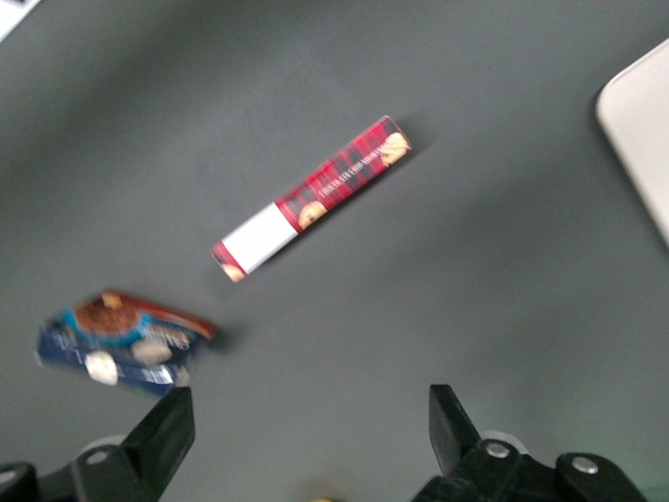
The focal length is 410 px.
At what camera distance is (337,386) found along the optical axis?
50.2 cm

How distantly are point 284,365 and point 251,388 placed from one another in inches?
2.18

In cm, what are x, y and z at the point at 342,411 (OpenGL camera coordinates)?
(0.6, -19.6, -51.1)

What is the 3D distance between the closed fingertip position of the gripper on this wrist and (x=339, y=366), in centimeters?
34.1

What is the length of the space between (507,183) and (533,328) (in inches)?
6.86

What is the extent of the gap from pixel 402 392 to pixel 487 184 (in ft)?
0.872

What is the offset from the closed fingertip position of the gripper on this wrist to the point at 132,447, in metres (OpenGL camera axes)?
(-0.045, -0.001, 0.051)

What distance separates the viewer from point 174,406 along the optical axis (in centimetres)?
13.4

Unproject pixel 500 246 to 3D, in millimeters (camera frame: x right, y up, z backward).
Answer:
(180, 11, -447)

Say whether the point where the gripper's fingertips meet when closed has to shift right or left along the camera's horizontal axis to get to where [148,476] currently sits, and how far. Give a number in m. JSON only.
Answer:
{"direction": "left", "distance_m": 0.042}

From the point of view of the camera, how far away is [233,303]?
18.86 inches

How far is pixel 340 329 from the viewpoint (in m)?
0.482

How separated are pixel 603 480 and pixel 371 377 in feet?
1.371

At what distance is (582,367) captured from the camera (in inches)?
18.84

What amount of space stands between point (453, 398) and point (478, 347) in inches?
14.80

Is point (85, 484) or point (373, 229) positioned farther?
point (373, 229)

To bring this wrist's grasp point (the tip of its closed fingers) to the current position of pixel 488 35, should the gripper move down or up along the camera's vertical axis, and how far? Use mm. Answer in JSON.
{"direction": "up", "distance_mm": 266}

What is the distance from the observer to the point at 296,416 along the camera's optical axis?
0.518m

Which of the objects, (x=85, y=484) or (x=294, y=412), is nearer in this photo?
(x=85, y=484)

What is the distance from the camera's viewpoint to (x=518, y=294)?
461 millimetres

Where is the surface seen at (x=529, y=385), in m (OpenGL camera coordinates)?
(0.233, -0.156, -0.489)

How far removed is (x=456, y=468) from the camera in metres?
0.100

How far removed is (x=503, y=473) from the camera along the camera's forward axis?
0.308 feet

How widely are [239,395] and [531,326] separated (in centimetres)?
36.5

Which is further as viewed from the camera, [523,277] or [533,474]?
[523,277]
